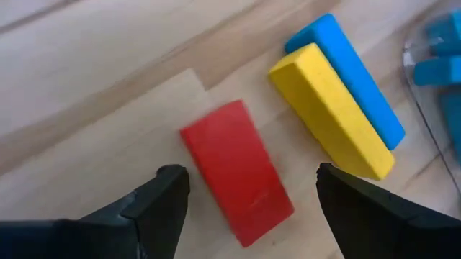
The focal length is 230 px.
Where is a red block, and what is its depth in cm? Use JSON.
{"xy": [237, 171], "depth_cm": 9.6}
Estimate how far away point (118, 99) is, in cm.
9.4
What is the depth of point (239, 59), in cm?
10.9
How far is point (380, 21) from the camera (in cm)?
13.6
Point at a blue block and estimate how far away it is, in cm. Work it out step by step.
Pixel: (358, 85)
Opposite edges: (303, 28), (396, 115)
Size in the image = √((396 − 303)² + (115 − 28)²) = 127 px
Actual size ≈ 6.2 cm
Distance = focal length × actual size / size in the image = 230 × 6.2 / 127 = 11.2 cm
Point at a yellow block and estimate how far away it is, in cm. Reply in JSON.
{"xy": [331, 120], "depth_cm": 10.5}
